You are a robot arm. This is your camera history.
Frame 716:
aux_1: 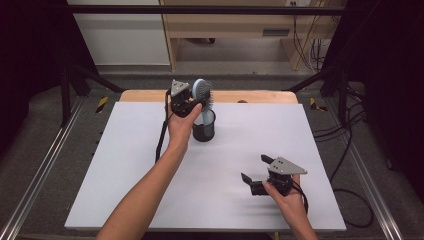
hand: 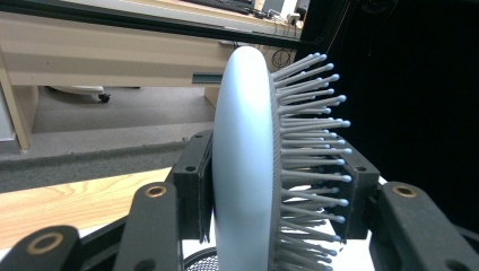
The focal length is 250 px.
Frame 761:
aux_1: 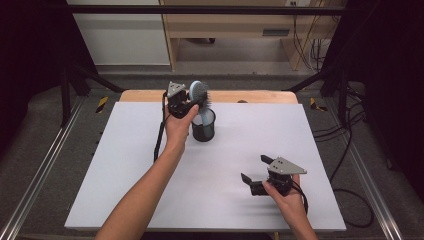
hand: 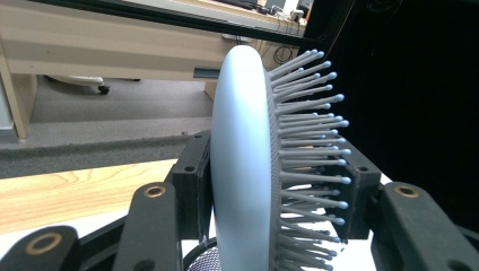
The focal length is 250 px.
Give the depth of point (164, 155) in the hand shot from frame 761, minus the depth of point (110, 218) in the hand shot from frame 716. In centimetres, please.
101.2
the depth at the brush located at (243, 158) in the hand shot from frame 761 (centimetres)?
7.1
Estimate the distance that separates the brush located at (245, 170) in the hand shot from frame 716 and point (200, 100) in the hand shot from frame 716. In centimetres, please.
198.4
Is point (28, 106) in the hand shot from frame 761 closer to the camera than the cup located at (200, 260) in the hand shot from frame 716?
No
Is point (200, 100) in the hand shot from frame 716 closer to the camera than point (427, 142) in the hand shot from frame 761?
No
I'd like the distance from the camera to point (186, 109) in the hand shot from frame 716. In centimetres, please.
183.5
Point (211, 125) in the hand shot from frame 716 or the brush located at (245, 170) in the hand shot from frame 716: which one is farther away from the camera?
point (211, 125) in the hand shot from frame 716
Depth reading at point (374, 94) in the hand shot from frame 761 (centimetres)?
127.0
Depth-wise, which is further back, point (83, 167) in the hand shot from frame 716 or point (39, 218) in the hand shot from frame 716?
point (83, 167) in the hand shot from frame 716
